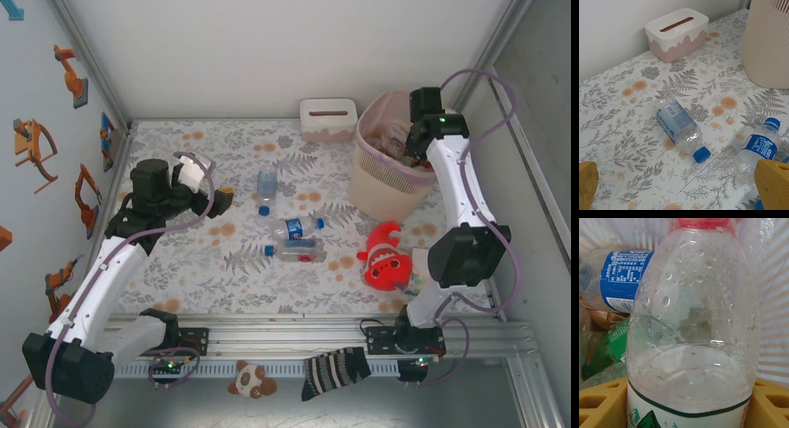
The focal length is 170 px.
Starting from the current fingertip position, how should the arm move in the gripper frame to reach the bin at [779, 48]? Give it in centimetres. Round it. 23 right; 2 up; 33 forward
